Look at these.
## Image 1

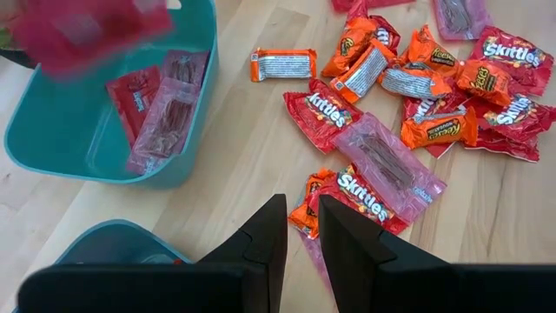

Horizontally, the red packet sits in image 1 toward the right.
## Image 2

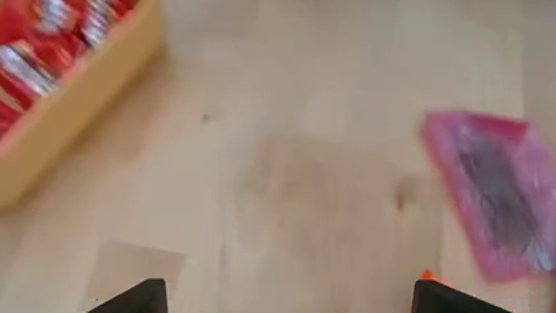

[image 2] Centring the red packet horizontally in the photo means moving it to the left.
